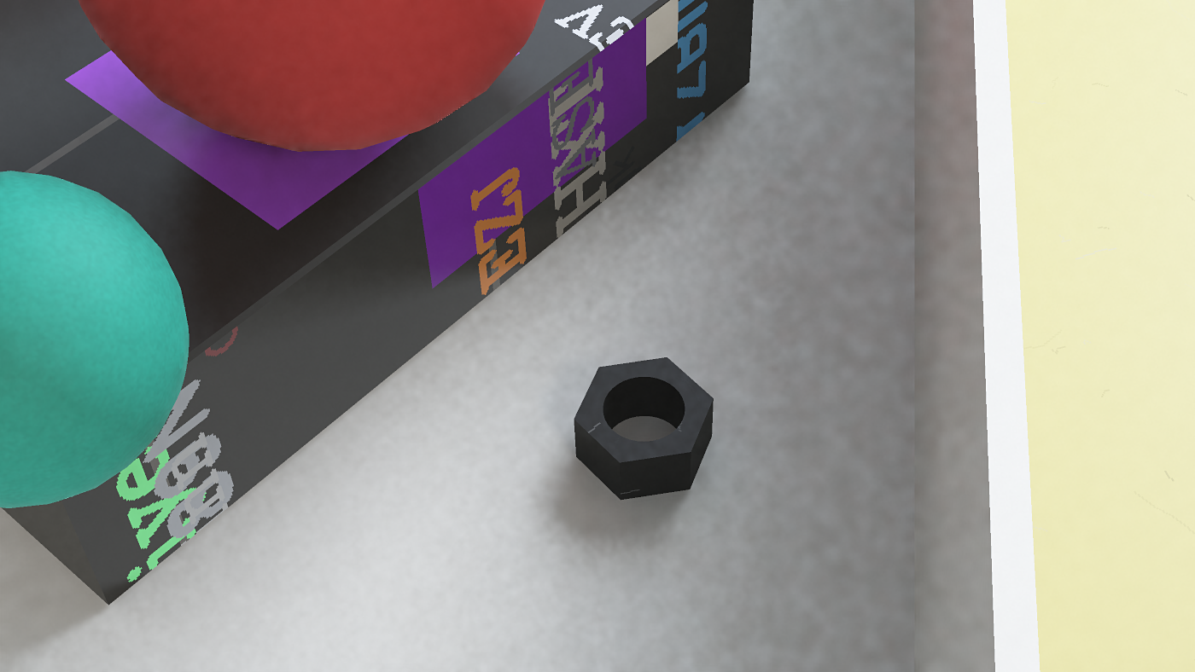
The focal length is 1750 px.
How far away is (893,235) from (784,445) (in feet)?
0.168

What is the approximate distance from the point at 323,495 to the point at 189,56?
3.04 inches

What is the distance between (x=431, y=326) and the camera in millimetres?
294

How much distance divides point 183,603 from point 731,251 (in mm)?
112

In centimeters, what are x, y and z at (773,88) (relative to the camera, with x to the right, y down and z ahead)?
(3.4, -4.8, 33.7)

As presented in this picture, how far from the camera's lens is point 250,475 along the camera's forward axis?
10.86 inches

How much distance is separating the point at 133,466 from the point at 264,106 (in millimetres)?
56

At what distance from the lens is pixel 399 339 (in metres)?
0.289

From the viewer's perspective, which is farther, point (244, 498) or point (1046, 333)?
point (1046, 333)

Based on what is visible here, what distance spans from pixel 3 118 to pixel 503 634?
0.116 meters

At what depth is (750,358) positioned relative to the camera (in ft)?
0.963

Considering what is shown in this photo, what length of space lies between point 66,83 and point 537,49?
0.255 feet

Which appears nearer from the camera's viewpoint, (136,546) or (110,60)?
(136,546)

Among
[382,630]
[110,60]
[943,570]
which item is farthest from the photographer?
[110,60]

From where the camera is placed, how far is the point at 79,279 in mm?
208

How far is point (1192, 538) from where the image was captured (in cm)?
27.2

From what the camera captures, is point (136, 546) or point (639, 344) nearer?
point (136, 546)

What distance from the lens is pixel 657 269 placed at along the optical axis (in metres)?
0.307

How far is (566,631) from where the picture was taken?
0.855ft

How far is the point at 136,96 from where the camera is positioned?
286 mm

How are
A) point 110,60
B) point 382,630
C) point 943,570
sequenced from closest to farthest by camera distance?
point 943,570, point 382,630, point 110,60

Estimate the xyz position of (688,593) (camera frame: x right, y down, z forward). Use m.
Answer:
(0.014, 0.039, 0.264)

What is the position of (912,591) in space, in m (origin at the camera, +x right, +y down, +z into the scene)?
(0.047, 0.038, 0.263)
